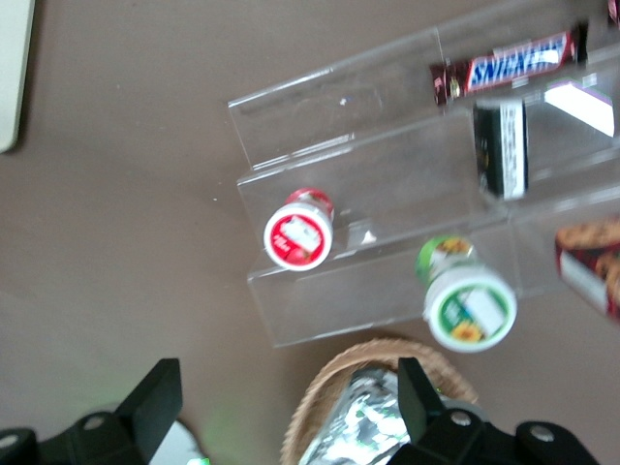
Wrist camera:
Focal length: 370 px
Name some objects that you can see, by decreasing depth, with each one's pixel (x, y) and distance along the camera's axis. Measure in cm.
1. round wicker basket: [322, 394], 52.0 cm
2. silver foil bag: [365, 425], 48.8 cm
3. clear acrylic display stand: [366, 130], 43.1 cm
4. Snickers candy bar: [451, 80], 36.7 cm
5. red and white container: [298, 236], 29.9 cm
6. red cookie box: [587, 254], 25.8 cm
7. green and white container: [469, 308], 23.8 cm

